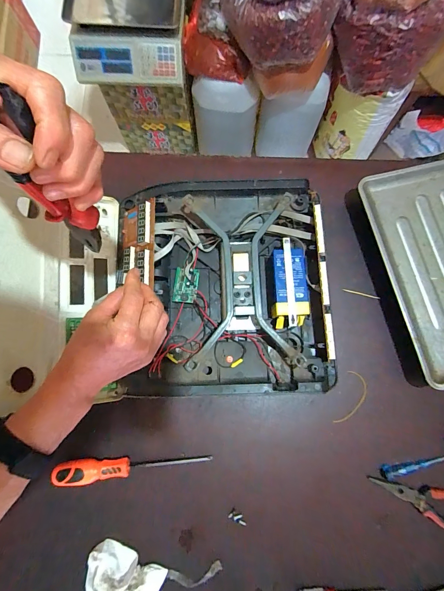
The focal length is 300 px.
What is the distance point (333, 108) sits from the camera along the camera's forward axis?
3.537 ft

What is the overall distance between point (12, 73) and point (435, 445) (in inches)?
25.31

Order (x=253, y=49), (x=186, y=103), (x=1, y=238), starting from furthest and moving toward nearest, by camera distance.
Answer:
(x=186, y=103), (x=253, y=49), (x=1, y=238)

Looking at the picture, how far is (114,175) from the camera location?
51.0 cm

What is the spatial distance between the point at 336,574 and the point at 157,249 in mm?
533

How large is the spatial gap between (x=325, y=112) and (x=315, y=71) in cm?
24.6

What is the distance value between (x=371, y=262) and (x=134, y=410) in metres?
0.46

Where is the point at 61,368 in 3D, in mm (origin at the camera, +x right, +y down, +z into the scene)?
(-161, 73, 301)

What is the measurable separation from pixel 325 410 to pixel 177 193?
1.352ft

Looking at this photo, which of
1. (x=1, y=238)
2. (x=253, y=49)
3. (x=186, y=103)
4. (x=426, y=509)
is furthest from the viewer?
(x=186, y=103)

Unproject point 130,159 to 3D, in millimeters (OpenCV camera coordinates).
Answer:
(-161, -241, 532)

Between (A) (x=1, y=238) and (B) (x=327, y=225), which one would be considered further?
(B) (x=327, y=225)

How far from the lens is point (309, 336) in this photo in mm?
476

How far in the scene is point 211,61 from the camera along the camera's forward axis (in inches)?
35.89

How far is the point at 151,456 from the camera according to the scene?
0.46m

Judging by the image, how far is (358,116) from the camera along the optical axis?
1027 mm

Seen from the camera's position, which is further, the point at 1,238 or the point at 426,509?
the point at 426,509

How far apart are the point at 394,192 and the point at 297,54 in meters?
0.59

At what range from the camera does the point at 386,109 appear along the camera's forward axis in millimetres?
998

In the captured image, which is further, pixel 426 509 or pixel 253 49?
pixel 253 49

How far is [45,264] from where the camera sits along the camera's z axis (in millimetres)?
438

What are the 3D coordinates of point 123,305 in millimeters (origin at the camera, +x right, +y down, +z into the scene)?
(-103, 10, 315)

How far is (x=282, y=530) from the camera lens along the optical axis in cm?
43.8
